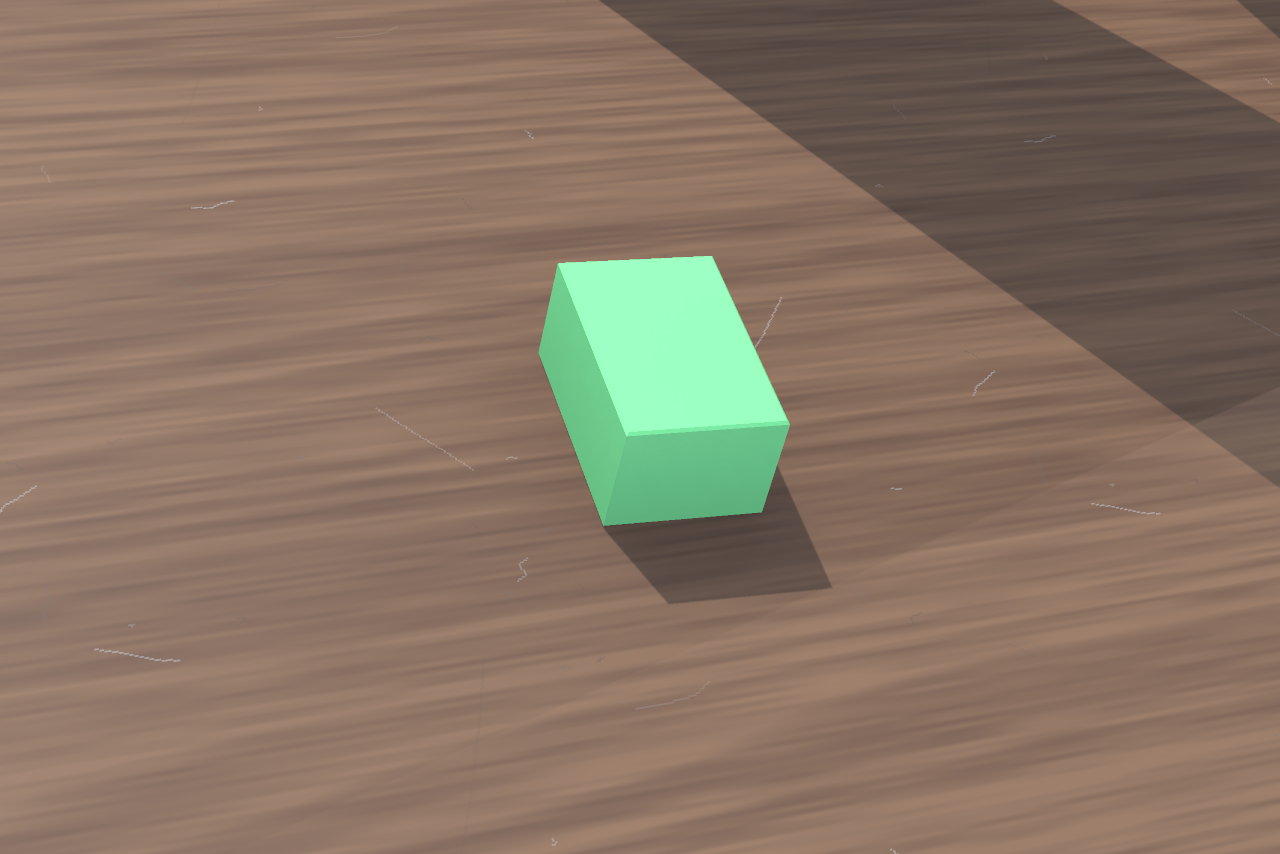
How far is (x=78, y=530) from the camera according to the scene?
1.333ft

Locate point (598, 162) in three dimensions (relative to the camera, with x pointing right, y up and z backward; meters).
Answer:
(-0.009, 0.055, -0.506)

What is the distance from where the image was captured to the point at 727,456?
426 millimetres

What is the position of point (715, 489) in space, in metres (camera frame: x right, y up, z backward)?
(0.013, -0.011, -0.431)

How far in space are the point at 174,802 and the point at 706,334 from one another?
0.129 meters

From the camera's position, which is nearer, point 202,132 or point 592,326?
point 592,326

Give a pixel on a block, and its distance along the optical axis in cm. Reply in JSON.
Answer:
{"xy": [661, 390], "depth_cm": 42.4}

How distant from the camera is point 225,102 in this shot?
49.7 centimetres

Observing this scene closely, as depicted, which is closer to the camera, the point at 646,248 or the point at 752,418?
the point at 752,418

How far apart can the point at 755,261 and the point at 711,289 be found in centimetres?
4.8

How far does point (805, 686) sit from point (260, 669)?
0.091 m

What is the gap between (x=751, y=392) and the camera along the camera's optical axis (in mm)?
428

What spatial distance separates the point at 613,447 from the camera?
42.1 cm

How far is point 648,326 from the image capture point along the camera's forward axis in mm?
436

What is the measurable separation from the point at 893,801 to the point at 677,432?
72mm

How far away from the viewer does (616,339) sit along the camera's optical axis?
16.98 inches

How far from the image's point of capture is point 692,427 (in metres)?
0.419

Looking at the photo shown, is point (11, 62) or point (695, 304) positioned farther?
point (11, 62)
